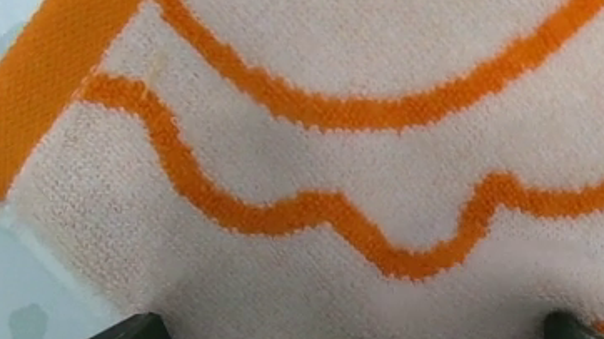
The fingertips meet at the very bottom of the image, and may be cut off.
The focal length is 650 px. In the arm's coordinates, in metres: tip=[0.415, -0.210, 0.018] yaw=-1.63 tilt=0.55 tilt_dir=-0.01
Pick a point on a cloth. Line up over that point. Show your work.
Cloth: at (379, 89)
Going straight down, the gripper lands at: (351, 326)
Gap right in the image: about 0.006 m
Gap up in the image: about 0.052 m
Image right, in the arm's axes = (cos(yaw), sin(yaw)) = (cos(-1.63), sin(-1.63)) = (-0.059, -0.998)
Image up, in the arm's axes = (-sin(yaw), cos(yaw)) = (0.998, -0.059)
Move = gap right * image right + gap up * image up = 0.006 * (-0.059, -0.998) + 0.052 * (0.998, -0.059) = (0.052, -0.009) m
New position = tip + move = (0.415, -0.210) + (0.052, -0.009) = (0.467, -0.219) m
Distance to move = sqrt(0.052^2 + (-0.009)^2) = 0.053 m
Lined up already (within 0.02 m)? 0.053 >= 0.02, so no
